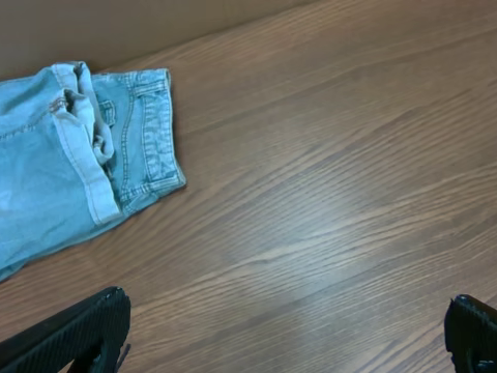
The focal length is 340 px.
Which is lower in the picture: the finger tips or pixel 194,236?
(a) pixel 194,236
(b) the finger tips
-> (b)
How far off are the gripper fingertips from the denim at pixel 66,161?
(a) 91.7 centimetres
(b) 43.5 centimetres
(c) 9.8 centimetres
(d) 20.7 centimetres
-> (b)
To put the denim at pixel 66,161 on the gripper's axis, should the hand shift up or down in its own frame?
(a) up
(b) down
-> (b)
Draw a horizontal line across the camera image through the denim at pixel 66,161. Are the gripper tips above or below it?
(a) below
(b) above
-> (a)
